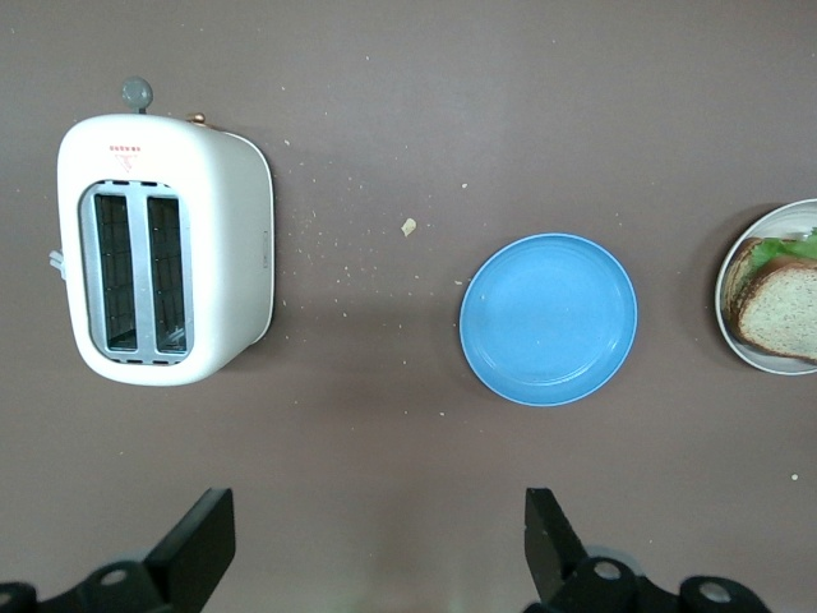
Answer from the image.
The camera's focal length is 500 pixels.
Q1. Please check if the plate at pixel (549, 316)'s width goes beyond 10 in.
A1. No.

Q2. In this picture, how far from the camera is the toasted slice at pixel (775, 318), in inches? Tell me briefly.
A2. Roughly 20.8 in.

Q3. Guess how far the plate at pixel (549, 316) is from the lens. Give it in inches. Tell me briefly.
A3. Looks like 22.4 in.

